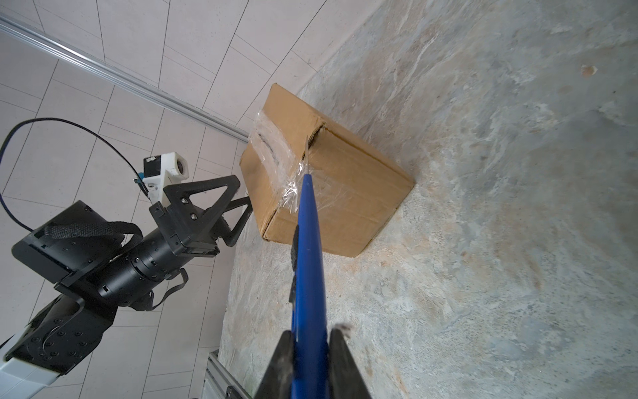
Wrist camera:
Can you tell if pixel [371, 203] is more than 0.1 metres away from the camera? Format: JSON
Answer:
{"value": true}
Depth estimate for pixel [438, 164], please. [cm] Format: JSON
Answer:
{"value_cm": 26.4}
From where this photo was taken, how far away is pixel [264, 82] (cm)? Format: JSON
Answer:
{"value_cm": 65.9}
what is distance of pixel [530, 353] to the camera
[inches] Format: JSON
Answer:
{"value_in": 6.8}
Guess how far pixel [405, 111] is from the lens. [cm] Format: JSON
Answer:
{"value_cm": 31.9}
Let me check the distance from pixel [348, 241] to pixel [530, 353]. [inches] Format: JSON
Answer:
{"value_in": 7.2}
